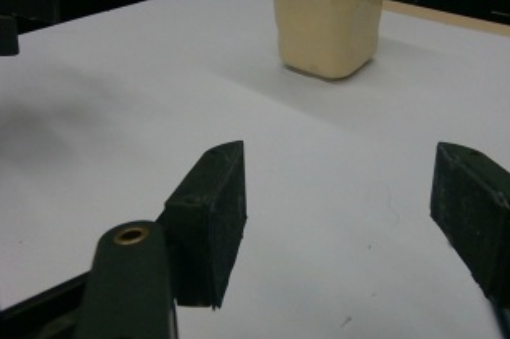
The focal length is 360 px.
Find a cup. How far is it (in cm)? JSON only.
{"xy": [328, 9], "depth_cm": 28.7}
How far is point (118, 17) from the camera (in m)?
0.501
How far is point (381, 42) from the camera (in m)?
0.404
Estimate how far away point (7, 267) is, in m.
0.188
